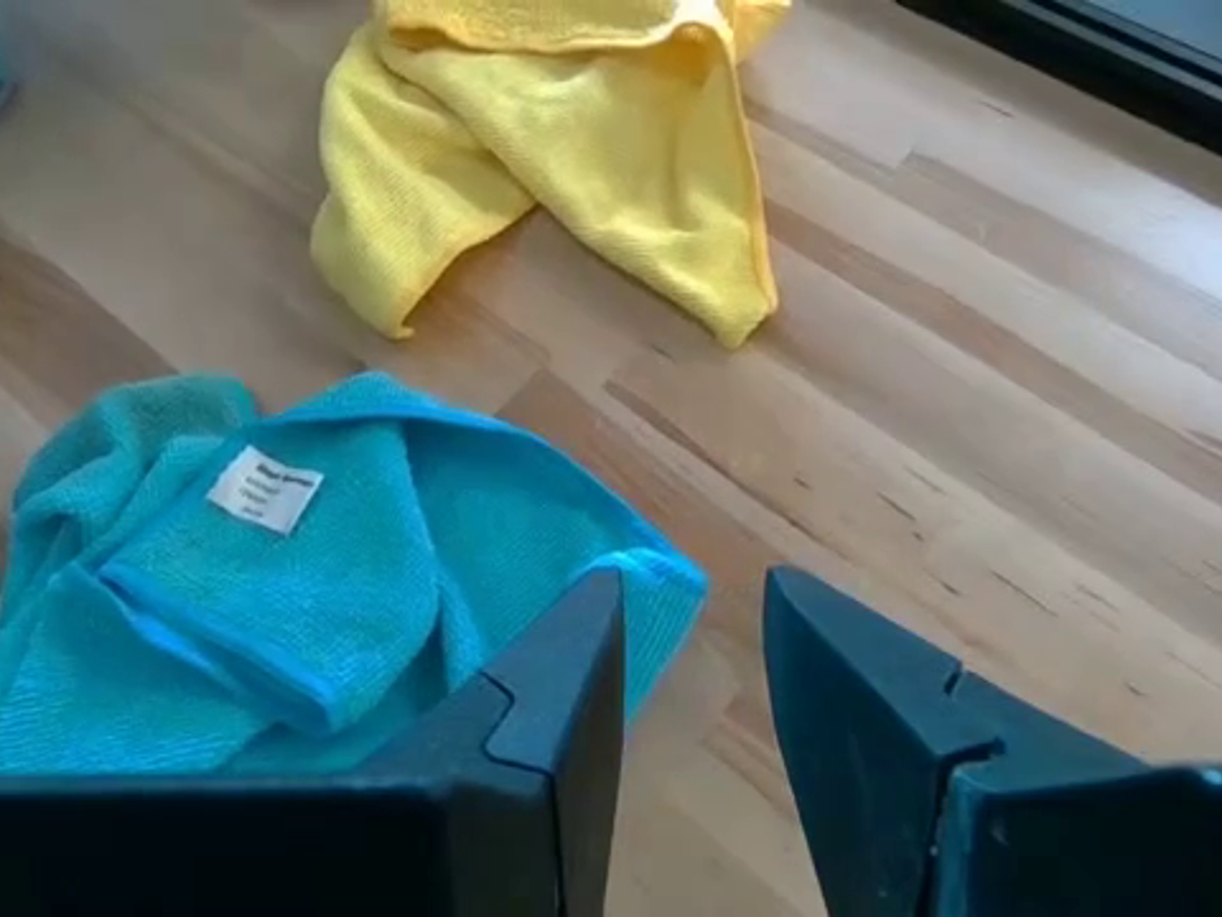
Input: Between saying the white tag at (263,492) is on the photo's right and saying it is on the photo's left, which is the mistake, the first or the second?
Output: The first.
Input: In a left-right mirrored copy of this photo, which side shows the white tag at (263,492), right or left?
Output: Right.
